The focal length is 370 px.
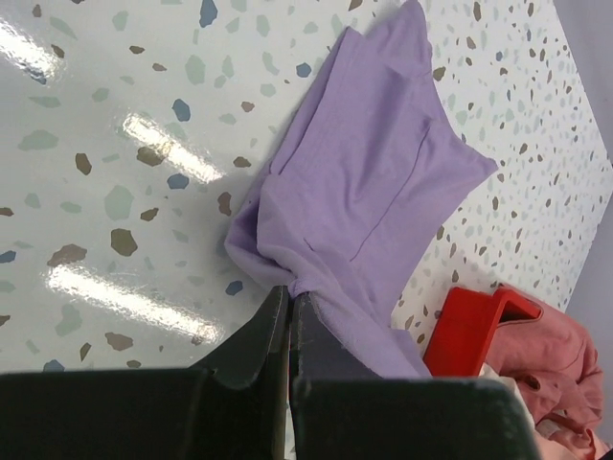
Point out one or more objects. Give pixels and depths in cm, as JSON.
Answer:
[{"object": "lavender t-shirt", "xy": [374, 182], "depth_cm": 36.7}]

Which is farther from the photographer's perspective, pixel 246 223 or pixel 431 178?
pixel 431 178

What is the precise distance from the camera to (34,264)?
9.15 inches

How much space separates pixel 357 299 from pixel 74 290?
9.01 inches

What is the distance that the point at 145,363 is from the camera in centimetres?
28.3

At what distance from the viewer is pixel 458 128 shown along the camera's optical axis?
1.508 ft

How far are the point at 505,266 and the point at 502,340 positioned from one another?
11.6 cm

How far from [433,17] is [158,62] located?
30.4 centimetres

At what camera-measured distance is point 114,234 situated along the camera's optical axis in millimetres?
257

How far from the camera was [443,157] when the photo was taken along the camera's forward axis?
0.42m

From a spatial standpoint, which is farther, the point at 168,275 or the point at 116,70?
the point at 168,275

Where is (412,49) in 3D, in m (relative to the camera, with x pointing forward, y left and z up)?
(0.380, -0.102, 0.188)

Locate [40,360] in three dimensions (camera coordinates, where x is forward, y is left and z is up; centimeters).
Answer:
(24.3, 17.9, -8.4)

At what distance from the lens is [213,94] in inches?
11.02

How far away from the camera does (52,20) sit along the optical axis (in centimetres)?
21.8

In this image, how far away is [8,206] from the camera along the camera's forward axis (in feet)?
0.72

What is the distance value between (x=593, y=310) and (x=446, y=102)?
62.9cm
